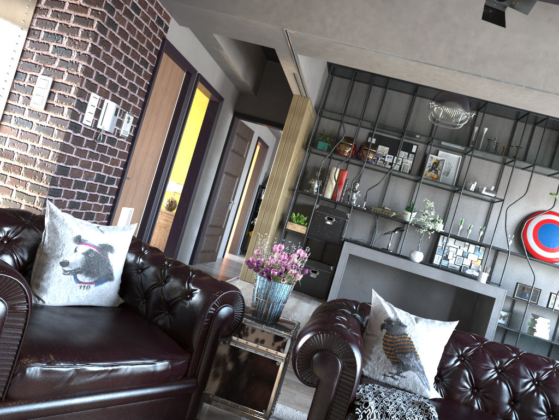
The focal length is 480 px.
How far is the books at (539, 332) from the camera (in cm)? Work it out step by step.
Edge pixels: (528, 328), (549, 332)
Physical size ≈ 29.2 cm
Size in the image = √((549 − 528)² + (332 − 328)²) = 21 px
Distance = focal length × physical size / size in the image = 480 × 29.2 / 21 = 667.4 cm
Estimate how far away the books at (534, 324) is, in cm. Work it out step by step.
Edge pixels: (526, 323), (549, 323)
Physical size ≈ 30.4 cm
Size in the image = 549 − 526 = 23 px
Distance = focal length × physical size / size in the image = 480 × 30.4 / 23 = 634.4 cm
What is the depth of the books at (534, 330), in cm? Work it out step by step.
Edge pixels: (527, 329), (548, 330)
Physical size ≈ 28.5 cm
Size in the image = √((548 − 527)² + (330 − 329)²) = 21 px
Distance = focal length × physical size / size in the image = 480 × 28.5 / 21 = 651.4 cm
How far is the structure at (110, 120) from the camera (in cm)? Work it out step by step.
Edge pixels: (111, 101), (99, 142)
Physical size ≈ 37.4 cm
Size in the image = √((111 − 99)² + (142 − 101)²) = 43 px
Distance = focal length × physical size / size in the image = 480 × 37.4 / 43 = 417.5 cm
